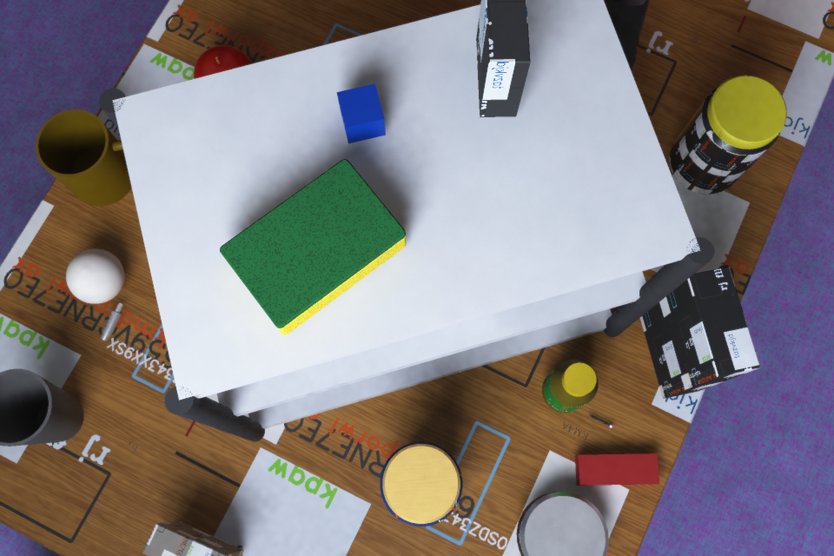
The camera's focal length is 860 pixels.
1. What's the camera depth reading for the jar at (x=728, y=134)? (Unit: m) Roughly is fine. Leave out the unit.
0.81
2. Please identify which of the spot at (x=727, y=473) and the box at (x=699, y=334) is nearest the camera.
box at (x=699, y=334)
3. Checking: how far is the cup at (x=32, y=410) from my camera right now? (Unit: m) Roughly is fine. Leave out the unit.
0.87
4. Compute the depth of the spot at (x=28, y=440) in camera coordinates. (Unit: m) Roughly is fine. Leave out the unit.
0.77
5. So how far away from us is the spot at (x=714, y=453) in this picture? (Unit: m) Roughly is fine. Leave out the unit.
1.66
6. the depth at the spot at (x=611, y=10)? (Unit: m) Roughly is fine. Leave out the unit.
0.81
